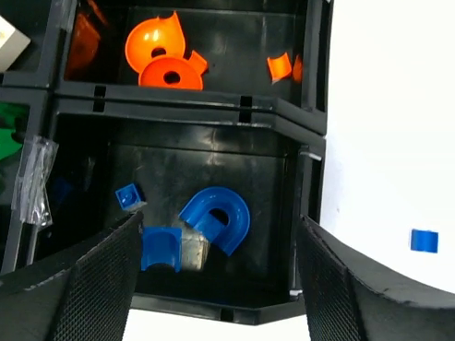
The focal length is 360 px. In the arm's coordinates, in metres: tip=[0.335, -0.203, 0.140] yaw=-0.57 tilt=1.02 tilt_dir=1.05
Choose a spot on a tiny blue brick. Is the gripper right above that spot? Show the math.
Tiny blue brick: pixel (130, 196)
Where the gripper would land: (239, 225)
Gap right in the picture ~ -0.085 m
Gap up in the picture ~ 0.021 m
Picture right, in the arm's axes = (cos(yaw), sin(yaw)) = (cos(-0.57), sin(-0.57)) = (0.842, -0.540)
Picture up, in the arm's axes = (-sin(yaw), cos(yaw)) = (0.540, 0.842)
Move = gap right * picture right + gap up * picture up = -0.085 * (0.842, -0.540) + 0.021 * (0.540, 0.842) = (-0.060, 0.064) m
New position = tip + move = (0.335, -0.203) + (-0.060, 0.064) = (0.275, -0.139) m
Length of the move = sqrt((-0.060)**2 + 0.064**2) = 0.088 m
Lined up (within 0.02 m)? 0.088 >= 0.02, so no
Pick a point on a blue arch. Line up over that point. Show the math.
Blue arch: pixel (215, 218)
Where the gripper would land: (239, 225)
Gap right in the picture ~ -0.017 m
Gap up in the picture ~ 0.004 m
Picture right, in the arm's axes = (cos(yaw), sin(yaw)) = (cos(-0.57), sin(-0.57)) = (0.842, -0.540)
Picture up, in the arm's axes = (-sin(yaw), cos(yaw)) = (0.540, 0.842)
Move = gap right * picture right + gap up * picture up = -0.017 * (0.842, -0.540) + 0.004 * (0.540, 0.842) = (-0.012, 0.013) m
New position = tip + move = (0.335, -0.203) + (-0.012, 0.013) = (0.323, -0.190) m
Length of the move = sqrt((-0.012)**2 + 0.013**2) = 0.018 m
Lined up before moving (within 0.02 m)? 0.018 < 0.02, so yes
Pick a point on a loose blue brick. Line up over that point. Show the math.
Loose blue brick: pixel (425, 241)
Where the gripper would land: (239, 225)
Gap right in the picture ~ 0.138 m
Gap up in the picture ~ -0.011 m
Picture right, in the arm's axes = (cos(yaw), sin(yaw)) = (cos(-0.57), sin(-0.57)) = (0.842, -0.540)
Picture up, in the arm's axes = (-sin(yaw), cos(yaw)) = (0.540, 0.842)
Move = gap right * picture right + gap up * picture up = 0.138 * (0.842, -0.540) + (-0.011) * (0.540, 0.842) = (0.110, -0.084) m
New position = tip + move = (0.335, -0.203) + (0.110, -0.084) = (0.445, -0.287) m
Length of the move = sqrt(0.110**2 + (-0.084)**2) = 0.138 m
Lined up before moving (within 0.02 m)? 0.138 >= 0.02, so no
